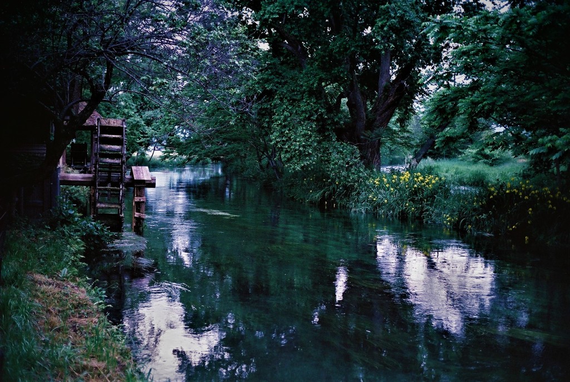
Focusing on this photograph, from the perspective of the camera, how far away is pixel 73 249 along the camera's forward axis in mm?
9031

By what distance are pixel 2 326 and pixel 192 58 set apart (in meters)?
6.56

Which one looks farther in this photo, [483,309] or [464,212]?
[464,212]

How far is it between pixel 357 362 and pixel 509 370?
67.4 inches

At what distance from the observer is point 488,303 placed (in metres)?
8.07

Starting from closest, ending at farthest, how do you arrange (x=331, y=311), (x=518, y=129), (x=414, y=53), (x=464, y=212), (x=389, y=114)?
1. (x=331, y=311)
2. (x=518, y=129)
3. (x=464, y=212)
4. (x=414, y=53)
5. (x=389, y=114)

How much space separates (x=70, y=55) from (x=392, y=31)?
12290mm

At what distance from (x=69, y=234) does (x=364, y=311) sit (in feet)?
20.7

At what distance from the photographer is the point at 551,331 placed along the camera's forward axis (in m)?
6.84

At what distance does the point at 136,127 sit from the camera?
2395cm

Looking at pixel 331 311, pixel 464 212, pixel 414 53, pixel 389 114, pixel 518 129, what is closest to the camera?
pixel 331 311

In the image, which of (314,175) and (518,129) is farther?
(314,175)

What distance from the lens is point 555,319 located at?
7312mm

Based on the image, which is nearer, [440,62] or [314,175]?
[440,62]

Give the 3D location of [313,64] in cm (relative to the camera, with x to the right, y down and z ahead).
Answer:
(118, -529, 2044)

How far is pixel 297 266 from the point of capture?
34.3 ft

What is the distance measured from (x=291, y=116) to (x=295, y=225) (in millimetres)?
6399

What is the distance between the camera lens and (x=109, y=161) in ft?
40.7

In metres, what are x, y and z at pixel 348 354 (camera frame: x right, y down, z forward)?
(0.77, 1.98, 5.91)

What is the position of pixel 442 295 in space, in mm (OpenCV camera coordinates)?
(2718, 1804, 8414)

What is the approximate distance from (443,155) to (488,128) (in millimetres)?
27028

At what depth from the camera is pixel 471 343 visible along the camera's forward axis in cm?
629

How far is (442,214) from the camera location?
1655cm
